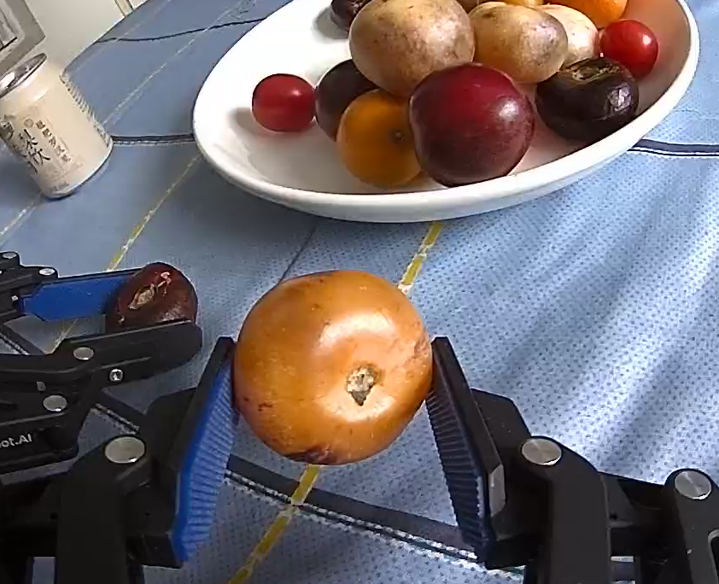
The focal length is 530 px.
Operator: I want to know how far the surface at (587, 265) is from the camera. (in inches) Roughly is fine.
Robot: about 7 inches
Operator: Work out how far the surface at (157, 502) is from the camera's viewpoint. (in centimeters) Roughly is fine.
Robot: about 7 centimeters
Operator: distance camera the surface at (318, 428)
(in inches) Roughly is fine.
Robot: about 4 inches
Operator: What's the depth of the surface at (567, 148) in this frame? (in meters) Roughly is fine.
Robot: about 0.19 meters
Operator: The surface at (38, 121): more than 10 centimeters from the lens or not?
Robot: yes
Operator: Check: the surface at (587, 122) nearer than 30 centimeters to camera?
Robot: yes
